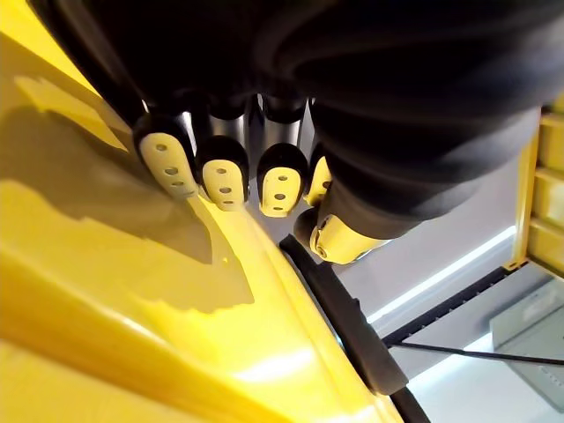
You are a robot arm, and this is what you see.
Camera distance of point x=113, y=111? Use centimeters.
approx. 8.3 centimeters
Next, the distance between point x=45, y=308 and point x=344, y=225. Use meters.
approx. 0.086 meters
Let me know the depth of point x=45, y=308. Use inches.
approx. 1.3 inches
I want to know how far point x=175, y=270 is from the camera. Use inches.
approx. 2.9 inches
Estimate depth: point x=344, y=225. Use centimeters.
approx. 10.1 centimeters
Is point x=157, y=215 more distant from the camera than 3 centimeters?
yep
